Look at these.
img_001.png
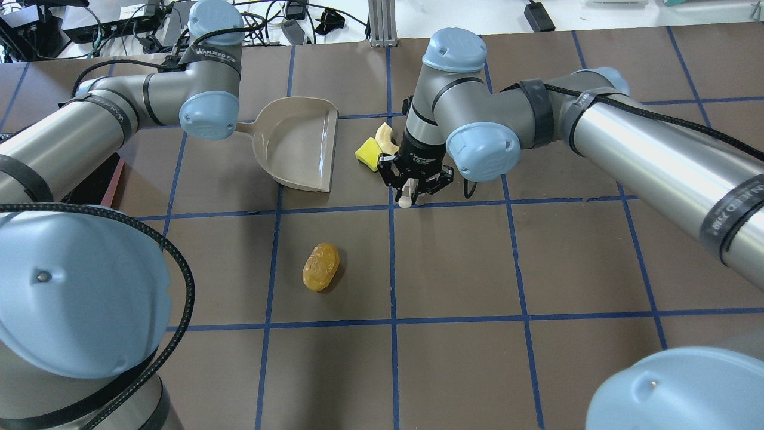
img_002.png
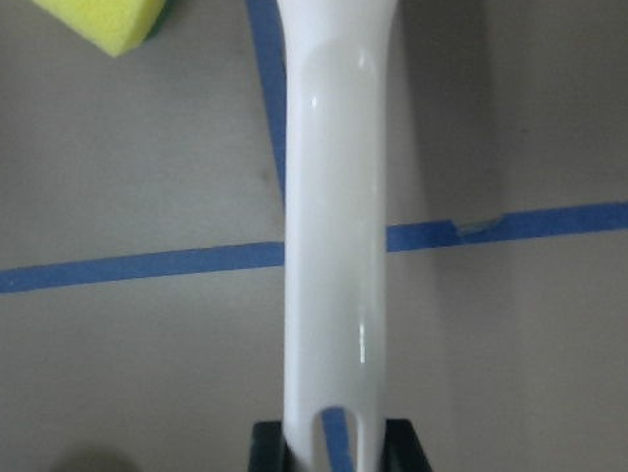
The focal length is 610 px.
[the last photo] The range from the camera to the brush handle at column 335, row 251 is 0.140 m.
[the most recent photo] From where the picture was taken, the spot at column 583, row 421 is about 0.235 m away.
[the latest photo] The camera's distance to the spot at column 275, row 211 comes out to 0.223 m.
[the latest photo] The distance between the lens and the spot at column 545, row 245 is 0.215 m.
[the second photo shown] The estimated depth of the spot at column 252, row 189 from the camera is 0.222 m.
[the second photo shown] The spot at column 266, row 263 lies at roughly 0.230 m from the camera.
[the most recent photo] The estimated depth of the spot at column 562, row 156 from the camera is 0.203 m.
